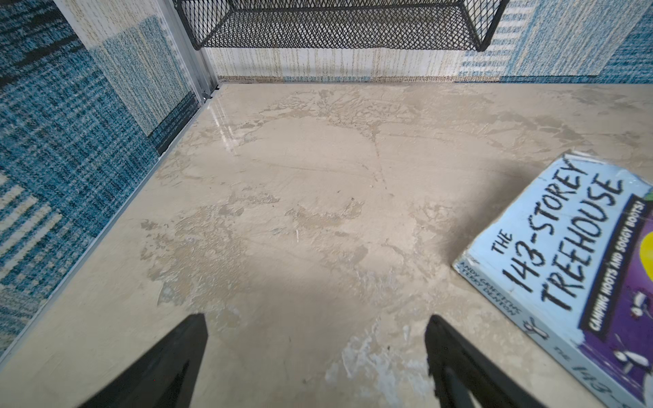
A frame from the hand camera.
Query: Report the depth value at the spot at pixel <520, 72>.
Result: About 357 mm.
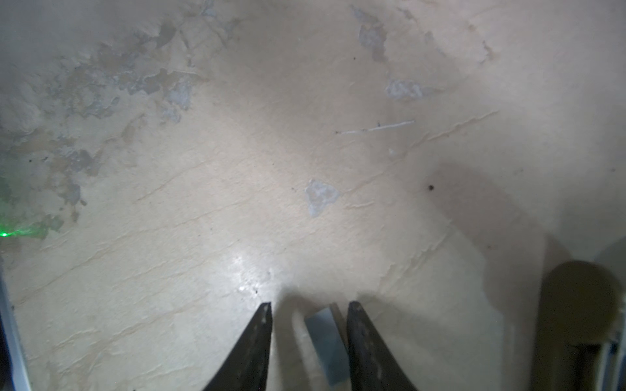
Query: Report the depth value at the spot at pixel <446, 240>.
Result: About 99 mm.
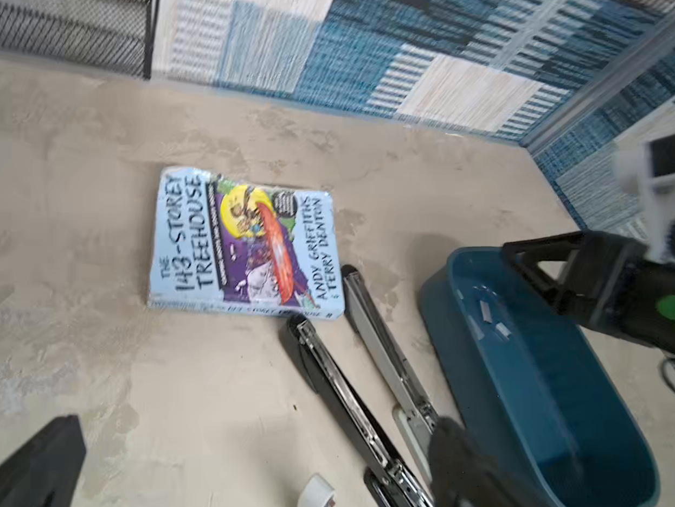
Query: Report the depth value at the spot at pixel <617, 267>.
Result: About 305 mm.
